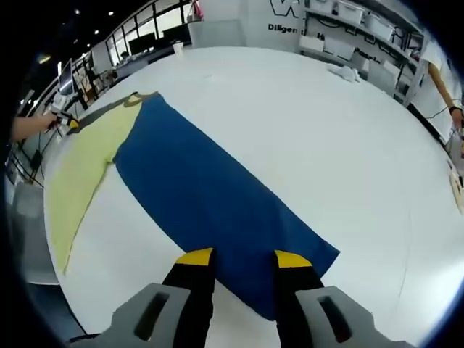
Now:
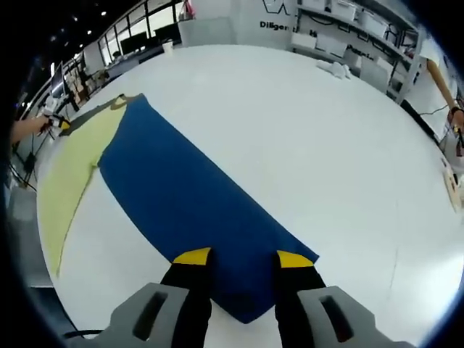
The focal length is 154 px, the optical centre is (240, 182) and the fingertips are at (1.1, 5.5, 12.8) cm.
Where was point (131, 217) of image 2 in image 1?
[150, 213]
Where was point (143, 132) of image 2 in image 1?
[161, 129]
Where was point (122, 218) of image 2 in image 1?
[140, 214]
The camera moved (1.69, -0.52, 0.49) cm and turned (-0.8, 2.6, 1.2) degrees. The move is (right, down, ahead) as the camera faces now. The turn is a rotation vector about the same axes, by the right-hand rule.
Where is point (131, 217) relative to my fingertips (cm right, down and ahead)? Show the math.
Same point in image 1: (150, 213)
Lens distortion: too large to triangulate
Estimated depth ≈ 13.3 cm
Right of the camera ≈ -11.8 cm
Down from the camera ≈ 3.8 cm
Offset = (right, down, depth) - fingertips = (-11.8, 3.8, 13.3) - (1.1, 5.5, 12.8) = (-12.9, -1.7, 0.5) cm
Would the fingertips close on that exact spot? no
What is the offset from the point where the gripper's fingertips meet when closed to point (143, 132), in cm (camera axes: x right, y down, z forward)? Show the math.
Same point in image 1: (161, 129)
Lens distortion: too large to triangulate
Estimated depth ≈ 20.0 cm
Right of the camera ≈ -15.6 cm
Down from the camera ≈ -7.9 cm
Offset = (right, down, depth) - fingertips = (-15.6, -7.9, 20.0) - (1.1, 5.5, 12.8) = (-16.7, -13.4, 7.2) cm
Would the fingertips close on that exact spot? no
